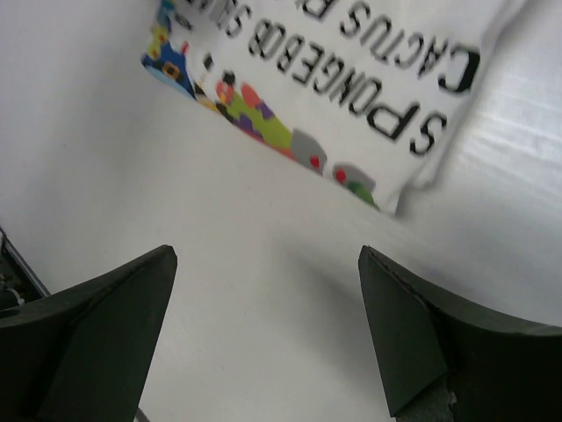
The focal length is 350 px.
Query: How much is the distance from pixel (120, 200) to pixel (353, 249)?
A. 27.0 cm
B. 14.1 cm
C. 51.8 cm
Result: A.
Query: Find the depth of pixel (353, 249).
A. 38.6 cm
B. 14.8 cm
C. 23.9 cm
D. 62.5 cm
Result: C.
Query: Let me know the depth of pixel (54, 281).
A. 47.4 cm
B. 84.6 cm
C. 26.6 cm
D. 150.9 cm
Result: A.
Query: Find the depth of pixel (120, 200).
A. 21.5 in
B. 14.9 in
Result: B.
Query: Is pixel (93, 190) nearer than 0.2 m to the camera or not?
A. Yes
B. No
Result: B.
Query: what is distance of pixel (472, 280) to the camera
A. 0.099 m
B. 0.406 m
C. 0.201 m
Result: C.
